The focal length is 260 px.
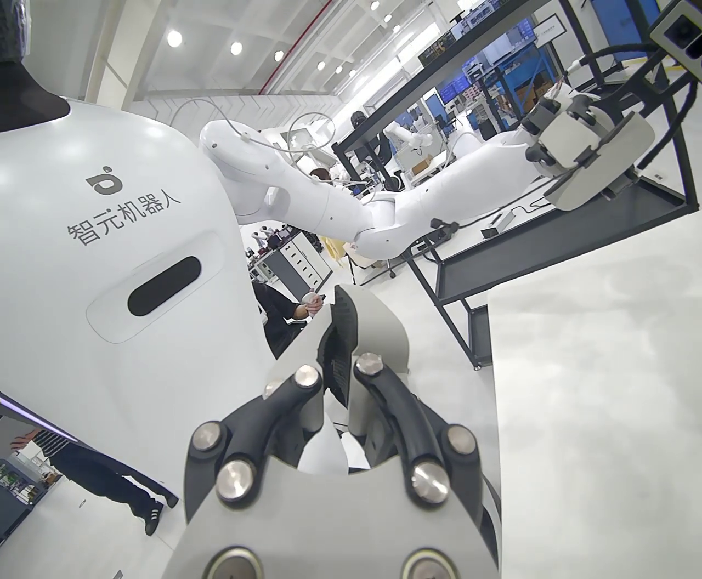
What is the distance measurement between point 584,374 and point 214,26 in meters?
5.029

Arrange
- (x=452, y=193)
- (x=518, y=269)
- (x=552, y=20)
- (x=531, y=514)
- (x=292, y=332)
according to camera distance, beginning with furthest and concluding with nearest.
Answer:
(x=552, y=20) → (x=292, y=332) → (x=518, y=269) → (x=452, y=193) → (x=531, y=514)

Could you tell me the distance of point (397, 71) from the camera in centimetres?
422.1

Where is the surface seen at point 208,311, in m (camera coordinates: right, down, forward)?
(-0.133, 0.034, 0.257)

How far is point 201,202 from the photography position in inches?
9.69

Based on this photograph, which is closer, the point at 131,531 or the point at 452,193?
the point at 452,193

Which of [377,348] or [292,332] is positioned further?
[292,332]

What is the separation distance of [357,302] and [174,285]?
0.647ft

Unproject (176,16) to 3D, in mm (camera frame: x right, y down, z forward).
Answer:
(-2089, -3179, 3063)

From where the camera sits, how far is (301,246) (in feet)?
10.080

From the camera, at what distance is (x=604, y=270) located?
429mm

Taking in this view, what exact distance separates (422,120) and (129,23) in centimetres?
377.0

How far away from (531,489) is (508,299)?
326 millimetres

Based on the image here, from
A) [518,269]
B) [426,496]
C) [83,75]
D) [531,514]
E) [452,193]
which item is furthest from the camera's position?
[83,75]

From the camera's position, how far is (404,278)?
2113 mm

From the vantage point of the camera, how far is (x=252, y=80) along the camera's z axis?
430.1 centimetres

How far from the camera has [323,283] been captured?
3.071 meters

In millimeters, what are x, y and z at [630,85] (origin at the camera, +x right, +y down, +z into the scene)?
(234, -156, 197)

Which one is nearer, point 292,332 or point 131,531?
point 292,332

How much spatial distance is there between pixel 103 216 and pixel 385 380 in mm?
210

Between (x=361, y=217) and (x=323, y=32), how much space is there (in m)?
4.789

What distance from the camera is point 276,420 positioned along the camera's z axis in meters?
0.071

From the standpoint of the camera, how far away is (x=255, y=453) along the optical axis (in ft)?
0.204
